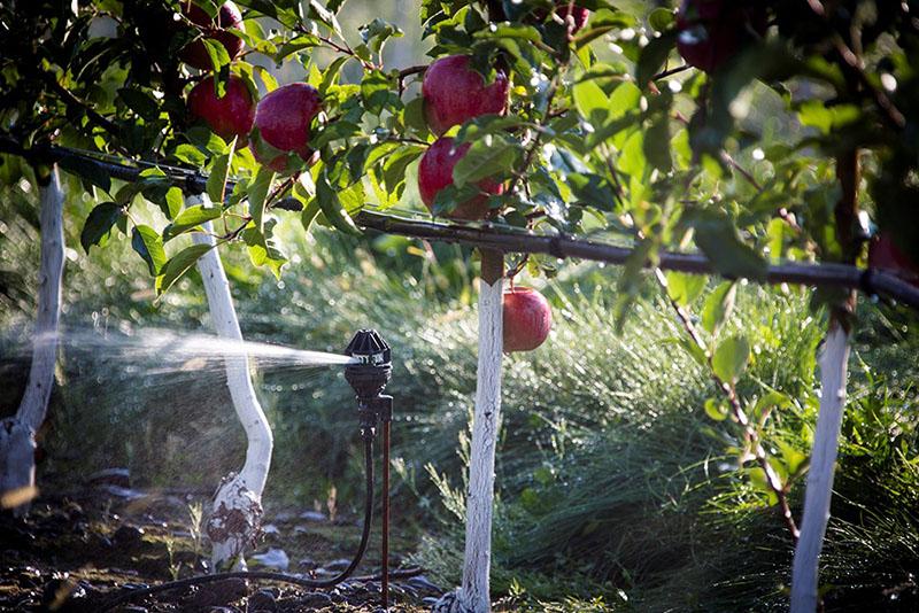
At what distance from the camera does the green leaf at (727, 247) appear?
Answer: 97.3 centimeters, roughly.
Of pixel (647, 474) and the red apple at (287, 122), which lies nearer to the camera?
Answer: The red apple at (287, 122) is closer.
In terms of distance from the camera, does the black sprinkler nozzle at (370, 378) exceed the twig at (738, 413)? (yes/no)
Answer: Yes.
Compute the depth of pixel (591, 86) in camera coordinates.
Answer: Somewhere near 103.6 centimeters.
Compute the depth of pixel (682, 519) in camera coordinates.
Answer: Around 171.9 centimeters.
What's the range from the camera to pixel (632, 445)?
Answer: Somewhere near 185.5 centimeters.
